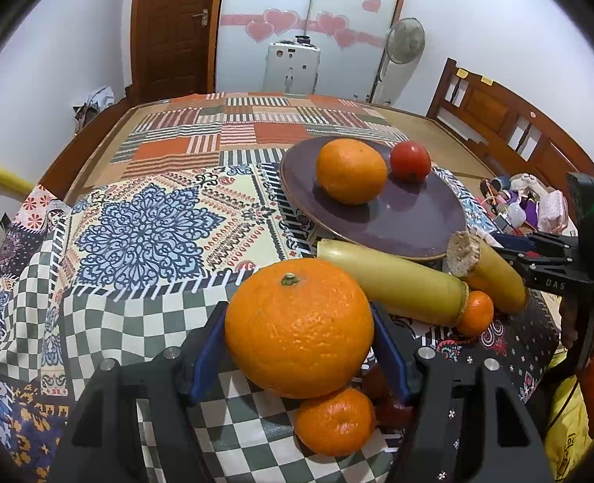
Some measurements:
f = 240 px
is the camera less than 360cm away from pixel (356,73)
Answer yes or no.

Yes.

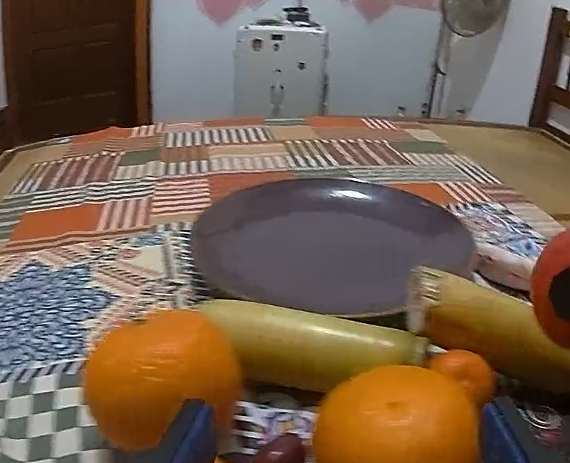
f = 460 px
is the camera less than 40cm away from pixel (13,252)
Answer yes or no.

No.

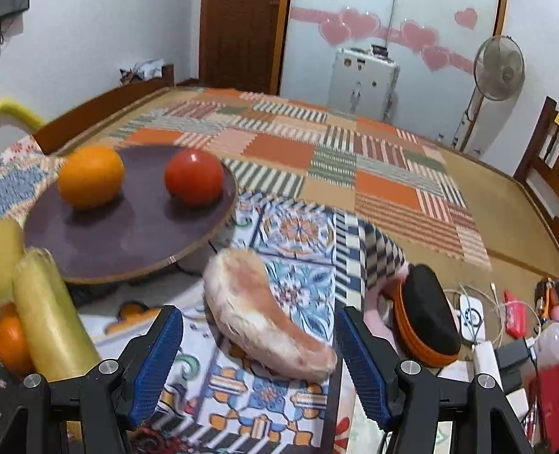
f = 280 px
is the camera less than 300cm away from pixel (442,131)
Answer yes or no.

Yes.

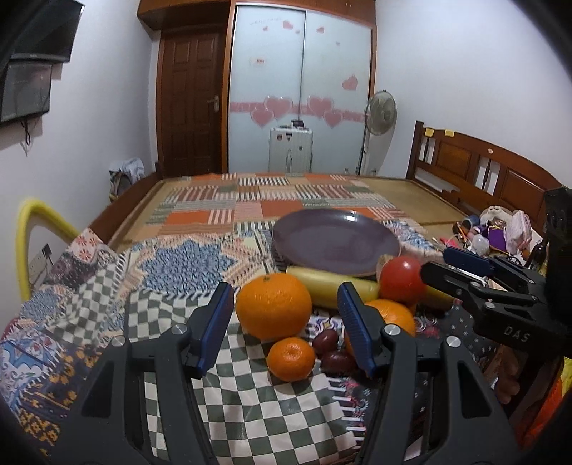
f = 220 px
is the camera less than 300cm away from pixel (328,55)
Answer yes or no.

Yes.

